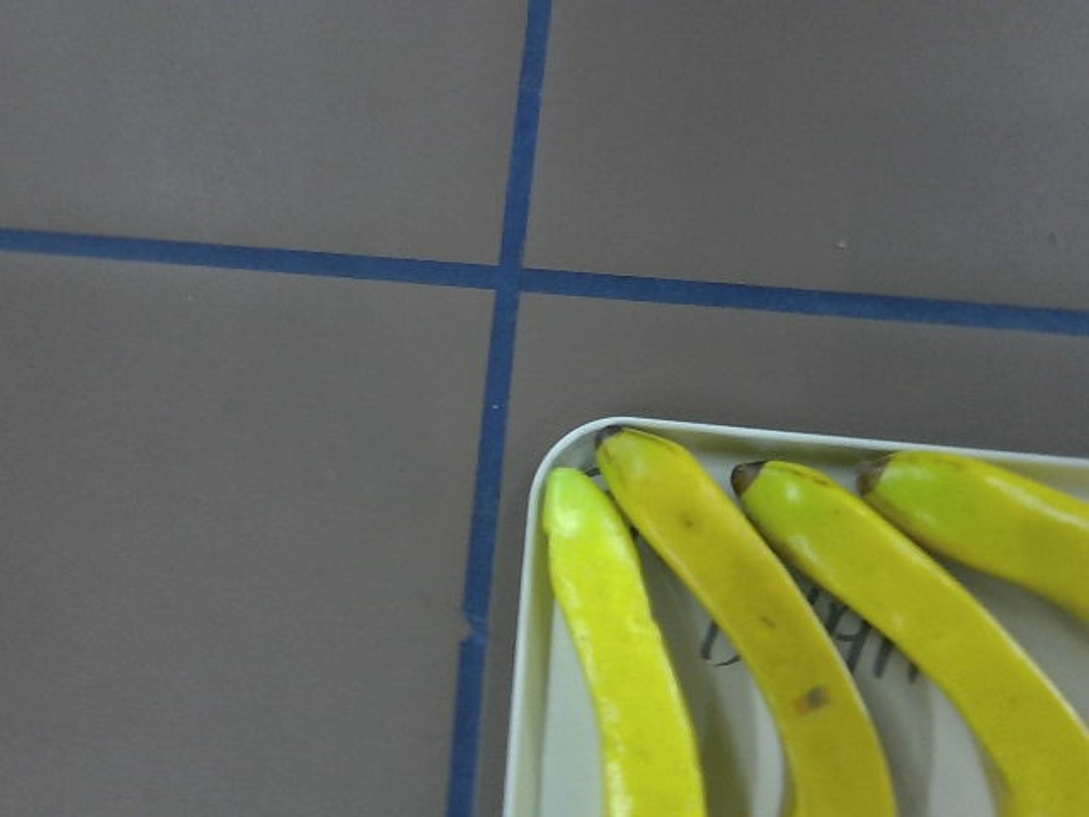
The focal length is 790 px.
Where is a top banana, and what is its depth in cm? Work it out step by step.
Pixel: (974, 511)
Opposite edges: (967, 563), (1008, 469)
Size in the image = √((1008 - 967)² + (563 - 469)²) = 103 px
True size ≈ 3.4 cm
Depth = focal length · true size / size in the image = 790 · 3.4 / 103 = 26.1 cm
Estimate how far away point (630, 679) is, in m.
0.256
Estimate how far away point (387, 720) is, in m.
0.295
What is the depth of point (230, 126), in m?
0.337
